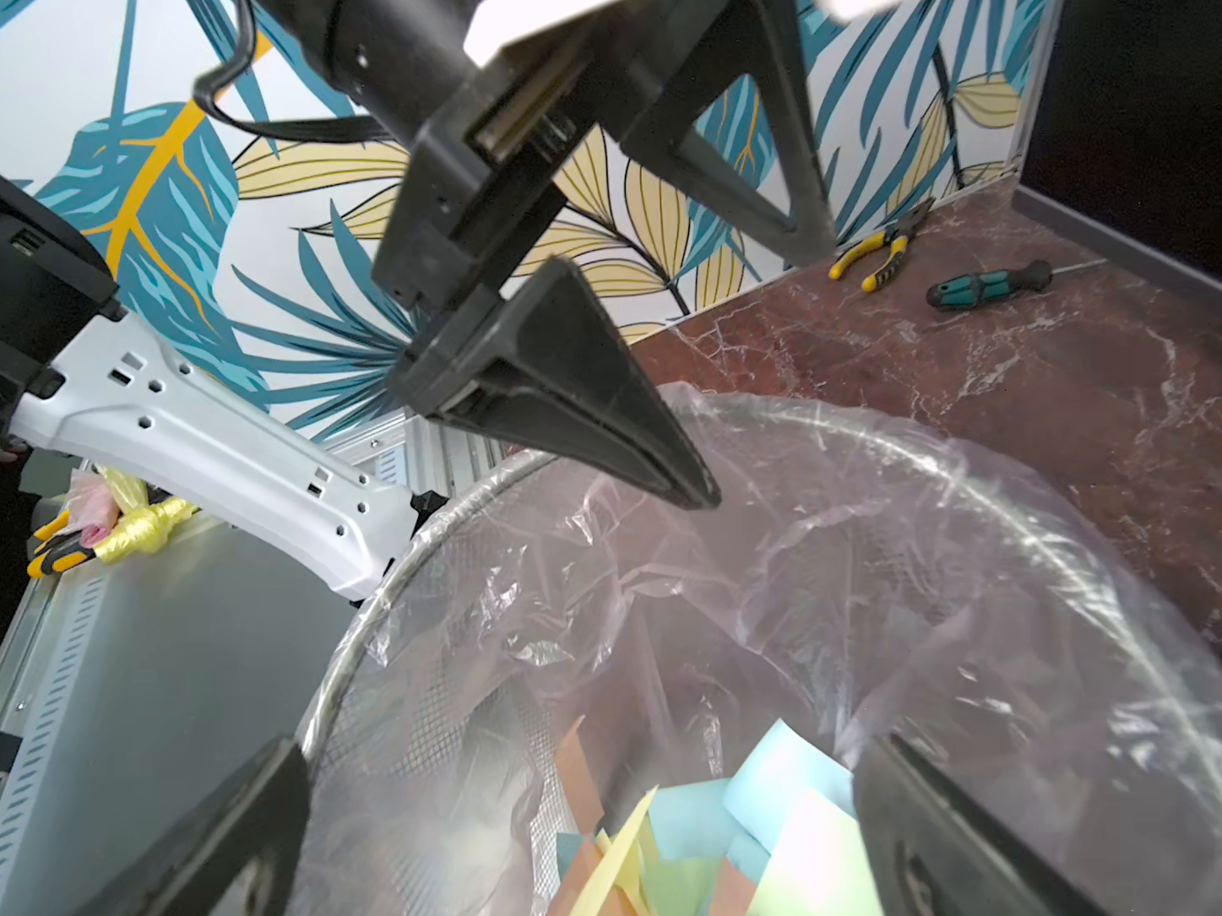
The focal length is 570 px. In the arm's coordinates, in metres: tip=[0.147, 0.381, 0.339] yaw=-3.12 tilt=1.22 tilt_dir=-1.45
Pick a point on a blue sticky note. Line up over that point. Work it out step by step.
Blue sticky note: at (787, 765)
Spot straight below the gripper: (707, 910)
Error right in the image ~ 0.045 m
Error up in the image ~ 0.055 m
Image right, in the arm's axes = (cos(yaw), sin(yaw)) = (cos(-3.12), sin(-3.12)) = (-1.000, -0.022)
Image up, in the arm's axes = (-sin(yaw), cos(yaw)) = (0.022, -1.000)
Move = error right * image right + error up * image up = 0.045 * (-1.000, -0.022) + 0.055 * (0.022, -1.000) = (-0.044, -0.056) m
Target = tip + move = (0.147, 0.381) + (-0.044, -0.056) = (0.103, 0.325) m
Length of the move = sqrt((-0.044)**2 + (-0.056)**2) = 0.071 m
Lined up before the move (within 0.02 m)? 0.071 >= 0.02, so no
